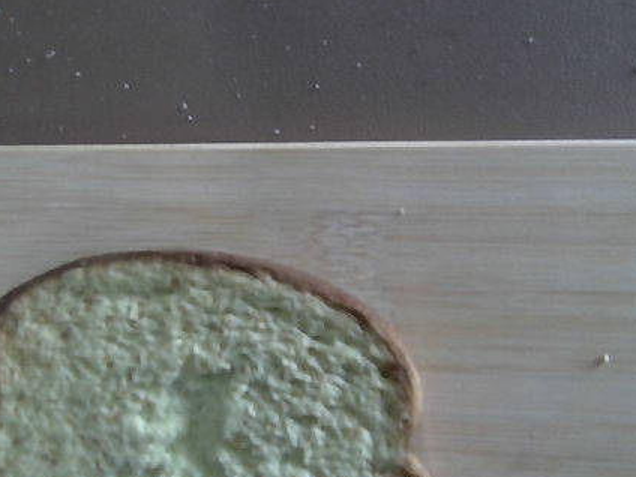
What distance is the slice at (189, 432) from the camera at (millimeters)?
154 mm

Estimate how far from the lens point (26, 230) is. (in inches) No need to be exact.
7 in

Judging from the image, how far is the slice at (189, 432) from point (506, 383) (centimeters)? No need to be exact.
7 cm

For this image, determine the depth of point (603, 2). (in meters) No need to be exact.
0.18 m

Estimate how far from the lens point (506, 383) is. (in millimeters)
162 mm

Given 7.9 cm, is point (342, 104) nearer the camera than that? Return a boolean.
False

